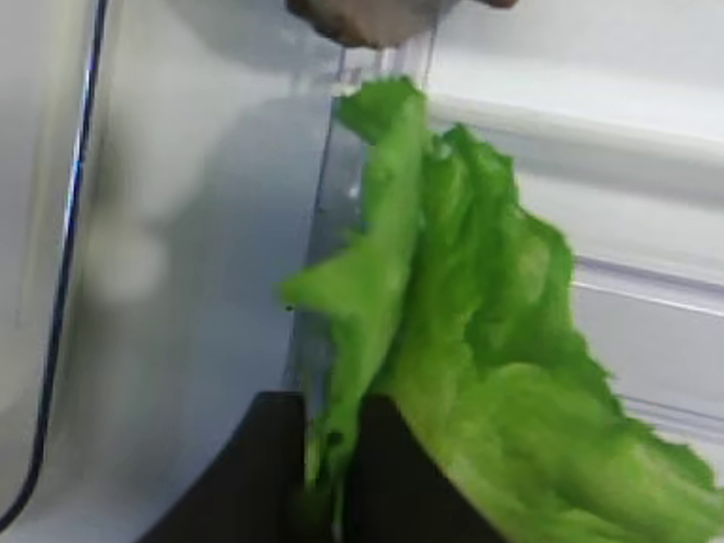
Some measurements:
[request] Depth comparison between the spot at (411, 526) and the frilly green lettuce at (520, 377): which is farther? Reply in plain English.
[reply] In this photo, of the spot at (411, 526) and the frilly green lettuce at (520, 377), the more distant one is the frilly green lettuce at (520, 377).
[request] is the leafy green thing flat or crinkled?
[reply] it's crinkled, with ruffled edges and a folded part on the left.
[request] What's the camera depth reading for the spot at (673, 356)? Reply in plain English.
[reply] Relative to the camera, the spot at (673, 356) sits at a depth of 20 cm.
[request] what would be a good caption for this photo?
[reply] a dark gripper reaches a frilly green lettuce leaf near some white and clear plastic surfaces.
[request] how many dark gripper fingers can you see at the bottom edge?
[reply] two
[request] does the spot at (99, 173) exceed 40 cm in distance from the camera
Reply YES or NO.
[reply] NO
